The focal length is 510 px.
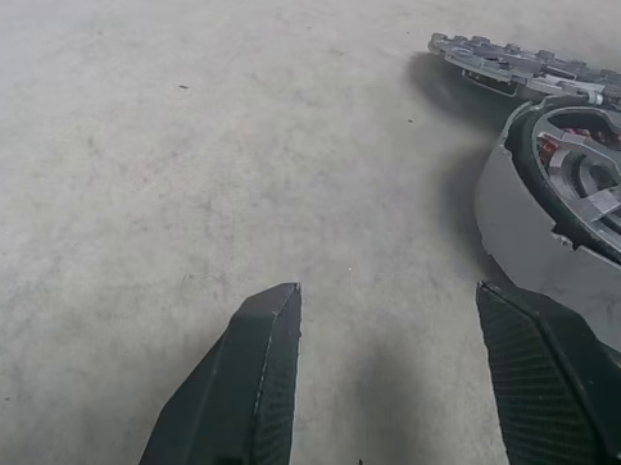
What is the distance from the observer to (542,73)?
0.190m

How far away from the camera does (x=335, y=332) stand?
120mm

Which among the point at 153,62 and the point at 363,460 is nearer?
the point at 363,460

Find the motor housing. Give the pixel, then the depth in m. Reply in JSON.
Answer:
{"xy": [590, 285], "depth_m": 0.122}

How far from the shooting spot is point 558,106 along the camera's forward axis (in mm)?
158

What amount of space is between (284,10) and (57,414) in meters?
0.198

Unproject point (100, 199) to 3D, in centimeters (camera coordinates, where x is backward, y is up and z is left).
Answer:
(-13.9, 0.9, 5.6)

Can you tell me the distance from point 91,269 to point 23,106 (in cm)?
7.2

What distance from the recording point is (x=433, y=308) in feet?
0.426

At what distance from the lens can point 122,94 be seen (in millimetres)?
173

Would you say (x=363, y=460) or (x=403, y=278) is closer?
(x=363, y=460)

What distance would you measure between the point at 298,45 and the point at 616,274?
0.499ft

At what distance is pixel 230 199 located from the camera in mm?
145

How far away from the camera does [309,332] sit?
0.392ft

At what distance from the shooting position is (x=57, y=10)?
206 mm

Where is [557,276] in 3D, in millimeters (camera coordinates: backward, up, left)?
(-127, -11, -63)

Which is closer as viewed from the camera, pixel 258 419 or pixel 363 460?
pixel 258 419

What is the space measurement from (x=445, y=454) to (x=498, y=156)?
0.082 meters
